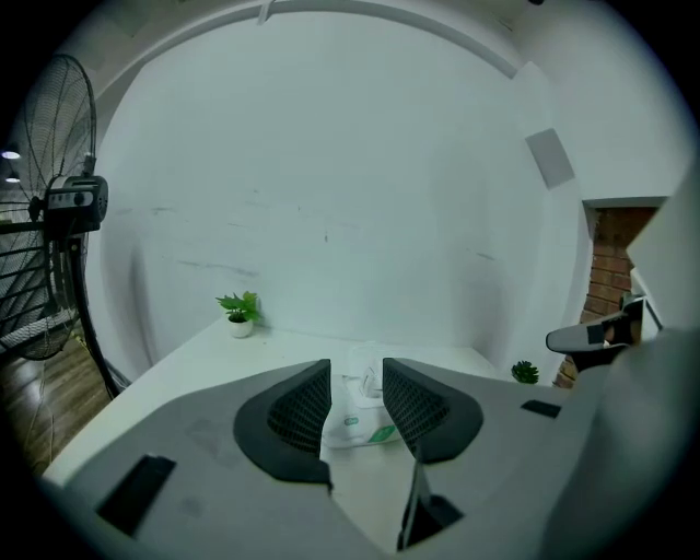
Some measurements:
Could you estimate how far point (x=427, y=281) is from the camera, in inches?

about 16.4 in

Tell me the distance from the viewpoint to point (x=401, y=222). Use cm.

about 38.5 cm

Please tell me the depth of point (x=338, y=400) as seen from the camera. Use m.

about 0.187 m

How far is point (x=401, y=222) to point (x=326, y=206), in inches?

about 7.3 in

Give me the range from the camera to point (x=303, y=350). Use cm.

about 34.7 cm

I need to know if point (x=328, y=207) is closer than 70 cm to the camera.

yes

